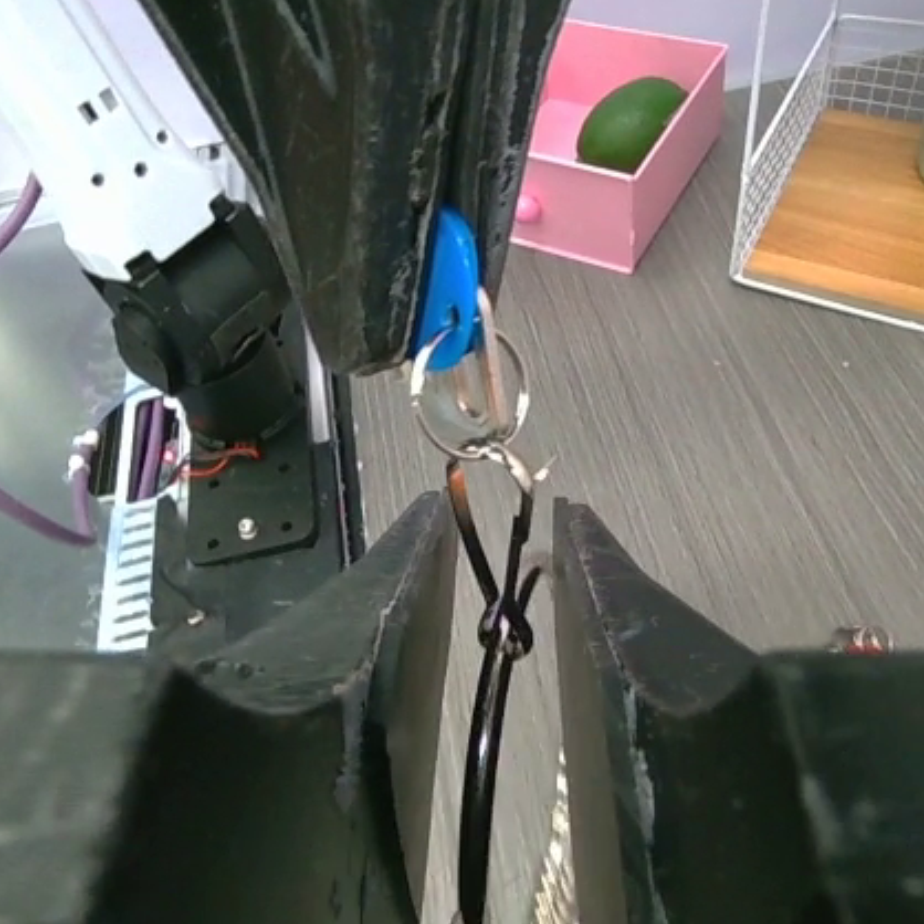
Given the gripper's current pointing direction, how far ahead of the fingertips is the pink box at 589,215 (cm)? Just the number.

36.3

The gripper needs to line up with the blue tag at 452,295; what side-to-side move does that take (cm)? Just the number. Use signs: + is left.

0.5

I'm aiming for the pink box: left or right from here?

right

